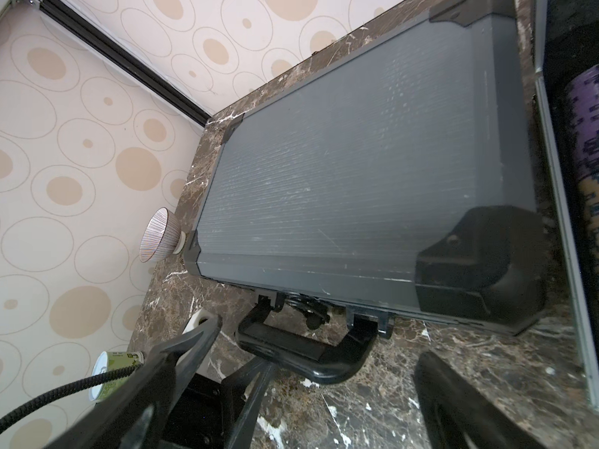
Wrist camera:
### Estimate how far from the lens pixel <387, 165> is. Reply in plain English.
Along the camera's viewing axis, pixel <387, 165> is 162 millimetres out.

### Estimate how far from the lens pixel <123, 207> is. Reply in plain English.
Along the camera's viewing axis, pixel <123, 207> is 616 millimetres out.

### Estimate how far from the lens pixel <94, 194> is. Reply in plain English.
Along the camera's viewing axis, pixel <94, 194> is 571 millimetres out.

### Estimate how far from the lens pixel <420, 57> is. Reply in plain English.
Along the camera's viewing axis, pixel <420, 57> is 175 millimetres out.

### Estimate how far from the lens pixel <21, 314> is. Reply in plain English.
Along the camera's viewing axis, pixel <21, 314> is 478 millimetres out.

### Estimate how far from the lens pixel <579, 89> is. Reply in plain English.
Along the camera's viewing axis, pixel <579, 89> is 170 millimetres out.

